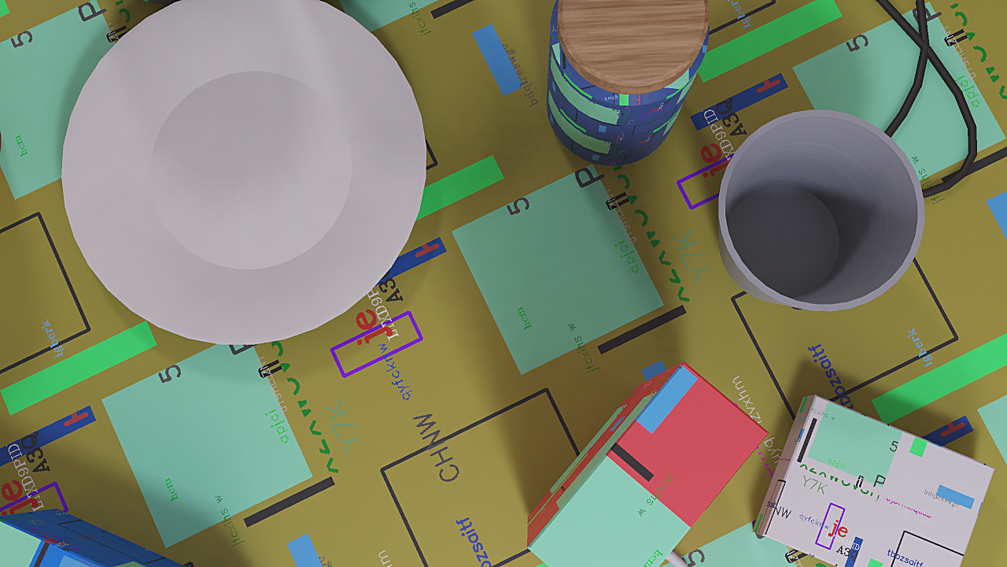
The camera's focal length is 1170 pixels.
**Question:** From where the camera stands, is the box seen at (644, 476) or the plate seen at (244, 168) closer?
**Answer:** the box

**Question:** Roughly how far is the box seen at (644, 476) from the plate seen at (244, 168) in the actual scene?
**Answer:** 297 mm

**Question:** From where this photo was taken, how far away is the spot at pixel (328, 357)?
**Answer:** 591 mm

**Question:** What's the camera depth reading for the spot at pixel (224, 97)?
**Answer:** 607 mm

